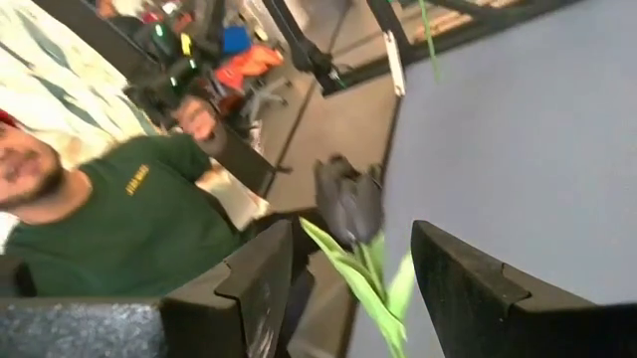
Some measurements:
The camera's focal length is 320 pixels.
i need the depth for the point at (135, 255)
67.6 cm
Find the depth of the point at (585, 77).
50.7 cm
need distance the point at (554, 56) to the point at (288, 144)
224.2 cm
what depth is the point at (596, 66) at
50.9 cm
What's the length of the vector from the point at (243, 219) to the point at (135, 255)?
34.0 cm
